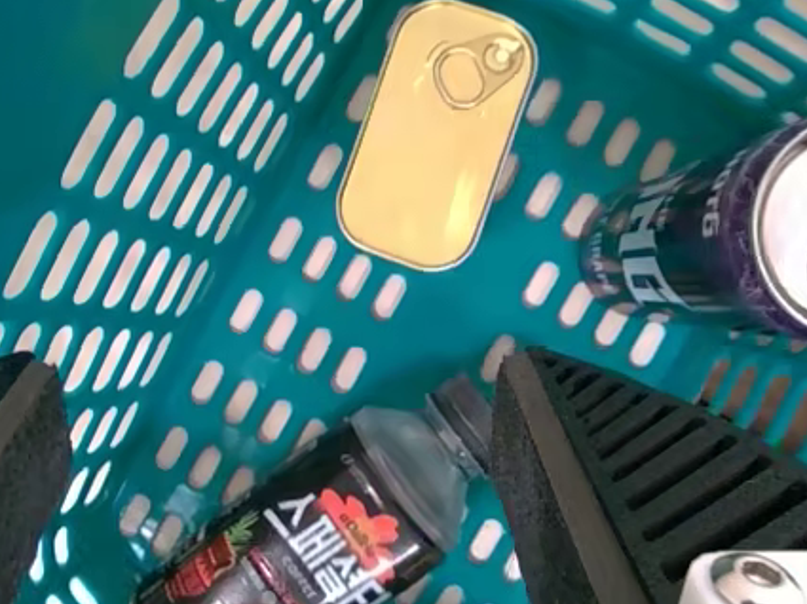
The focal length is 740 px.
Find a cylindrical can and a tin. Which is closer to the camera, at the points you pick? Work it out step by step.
Cylindrical can: pixel (802, 236), depth ≈ 17.5 cm
Tin: pixel (456, 75), depth ≈ 28.1 cm
Comparison: 17.5 < 28.1
Closer: cylindrical can
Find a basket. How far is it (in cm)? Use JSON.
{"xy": [90, 175], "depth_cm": 20.6}
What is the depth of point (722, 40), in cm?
27.6
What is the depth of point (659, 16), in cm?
28.3
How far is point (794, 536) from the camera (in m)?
0.08
